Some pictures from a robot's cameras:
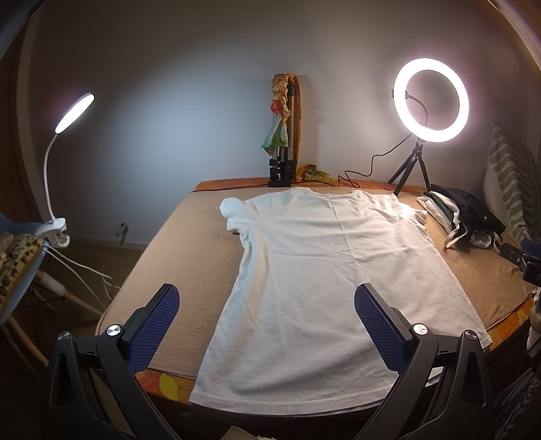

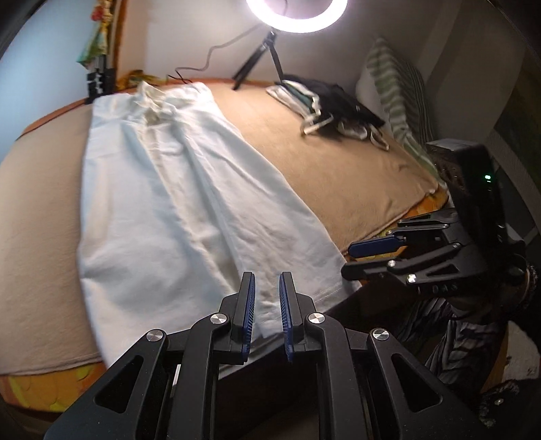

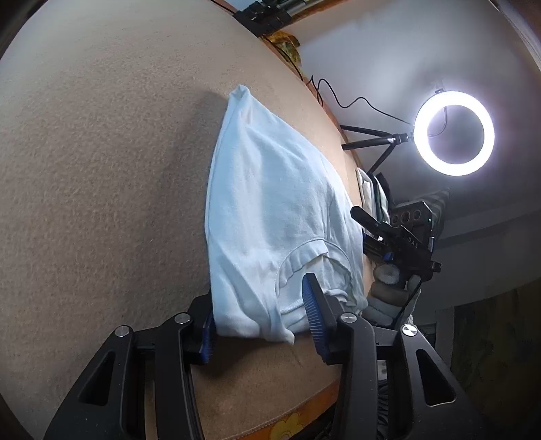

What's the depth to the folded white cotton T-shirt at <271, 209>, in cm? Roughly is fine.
13cm
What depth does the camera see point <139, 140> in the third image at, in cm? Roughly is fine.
9cm
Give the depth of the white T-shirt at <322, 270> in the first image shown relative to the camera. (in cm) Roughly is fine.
30cm
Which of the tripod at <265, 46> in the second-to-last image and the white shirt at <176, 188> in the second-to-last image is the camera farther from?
the tripod
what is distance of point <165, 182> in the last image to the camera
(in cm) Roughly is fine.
10cm
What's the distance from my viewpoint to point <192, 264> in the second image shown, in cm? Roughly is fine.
14cm
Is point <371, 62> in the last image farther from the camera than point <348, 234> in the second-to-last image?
yes
